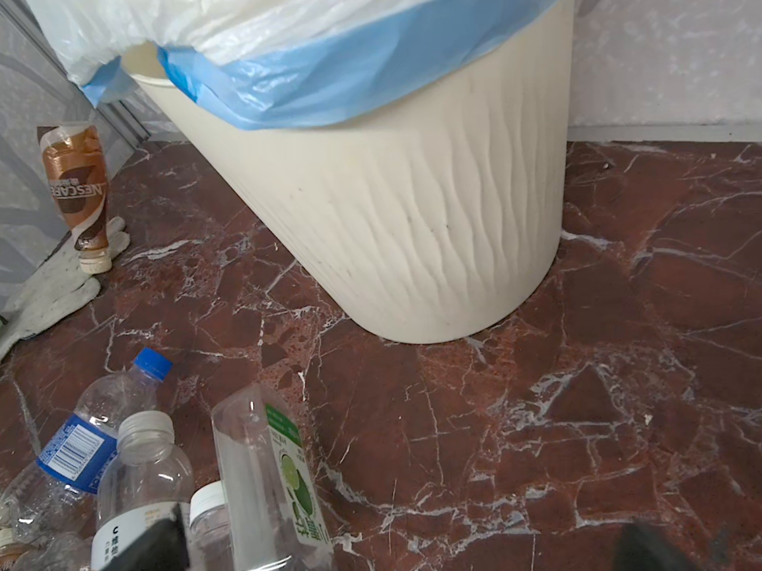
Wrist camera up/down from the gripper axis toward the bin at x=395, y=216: up
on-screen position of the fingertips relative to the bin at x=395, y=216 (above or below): below
